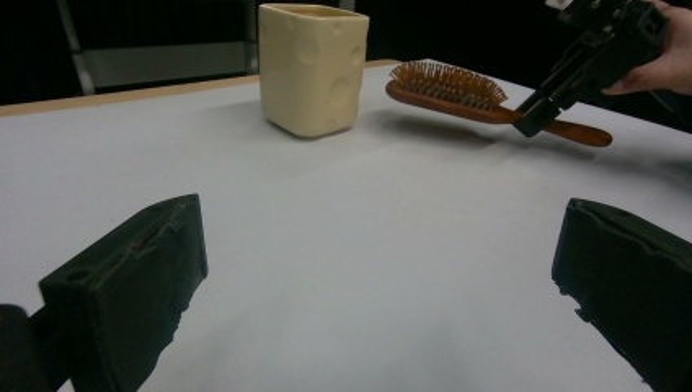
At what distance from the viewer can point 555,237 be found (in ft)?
0.845

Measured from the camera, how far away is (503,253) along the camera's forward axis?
237 mm

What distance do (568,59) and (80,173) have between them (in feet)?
1.486

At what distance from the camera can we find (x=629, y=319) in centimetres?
7.1

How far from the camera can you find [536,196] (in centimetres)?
30.4

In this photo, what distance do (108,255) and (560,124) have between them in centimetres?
42.9

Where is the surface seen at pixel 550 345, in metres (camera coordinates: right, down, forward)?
(0.105, 0.076, 0.180)

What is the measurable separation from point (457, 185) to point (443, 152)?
66 millimetres

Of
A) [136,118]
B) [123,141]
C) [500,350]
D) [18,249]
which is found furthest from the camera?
[136,118]

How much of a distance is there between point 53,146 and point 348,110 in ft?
0.859

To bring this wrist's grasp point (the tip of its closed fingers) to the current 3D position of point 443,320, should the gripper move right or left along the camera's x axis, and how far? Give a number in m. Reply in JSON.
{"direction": "right", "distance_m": 0.041}

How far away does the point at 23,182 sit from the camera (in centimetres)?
25.0

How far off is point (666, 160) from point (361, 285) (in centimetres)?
41.8

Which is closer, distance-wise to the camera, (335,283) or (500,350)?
(500,350)

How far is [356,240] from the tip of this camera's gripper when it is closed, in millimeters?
122

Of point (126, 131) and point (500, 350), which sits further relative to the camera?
point (126, 131)

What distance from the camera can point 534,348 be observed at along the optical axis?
177mm

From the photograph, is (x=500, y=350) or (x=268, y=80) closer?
(x=500, y=350)

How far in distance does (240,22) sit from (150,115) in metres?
1.601

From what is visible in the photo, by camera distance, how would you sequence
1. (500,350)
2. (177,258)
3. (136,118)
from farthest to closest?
(136,118), (500,350), (177,258)

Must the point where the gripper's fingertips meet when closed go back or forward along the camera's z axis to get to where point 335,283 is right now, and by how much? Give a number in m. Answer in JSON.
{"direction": "forward", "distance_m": 0.087}

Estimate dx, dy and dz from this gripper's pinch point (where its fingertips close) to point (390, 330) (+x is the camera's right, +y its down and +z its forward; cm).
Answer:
(1.3, 6.0, 6.4)

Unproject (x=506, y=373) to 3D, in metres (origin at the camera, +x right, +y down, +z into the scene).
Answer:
(0.075, 0.083, 0.164)

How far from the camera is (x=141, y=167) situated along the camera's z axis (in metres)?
0.283

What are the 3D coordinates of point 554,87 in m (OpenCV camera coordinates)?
(0.213, -0.112, 0.361)

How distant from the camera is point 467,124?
436 mm

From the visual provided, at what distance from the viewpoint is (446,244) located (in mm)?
239
